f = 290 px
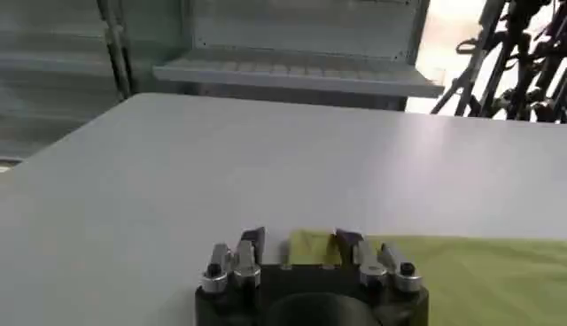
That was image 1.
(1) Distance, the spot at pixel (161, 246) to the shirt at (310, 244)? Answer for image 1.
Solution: ~11.2cm
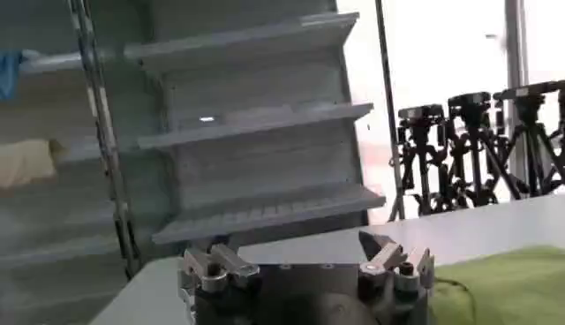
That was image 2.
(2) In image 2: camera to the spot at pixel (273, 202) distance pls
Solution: ~130.7cm
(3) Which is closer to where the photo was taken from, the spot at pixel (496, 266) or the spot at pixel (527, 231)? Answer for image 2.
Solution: the spot at pixel (496, 266)
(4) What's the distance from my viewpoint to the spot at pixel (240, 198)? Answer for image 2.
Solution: ~146.2cm
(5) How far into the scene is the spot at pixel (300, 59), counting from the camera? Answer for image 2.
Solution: ~145.9cm
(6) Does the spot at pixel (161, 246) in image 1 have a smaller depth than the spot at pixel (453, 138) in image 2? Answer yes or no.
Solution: yes
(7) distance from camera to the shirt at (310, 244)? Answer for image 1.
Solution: ~22.1cm
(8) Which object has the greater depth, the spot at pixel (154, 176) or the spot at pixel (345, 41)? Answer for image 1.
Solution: the spot at pixel (345, 41)
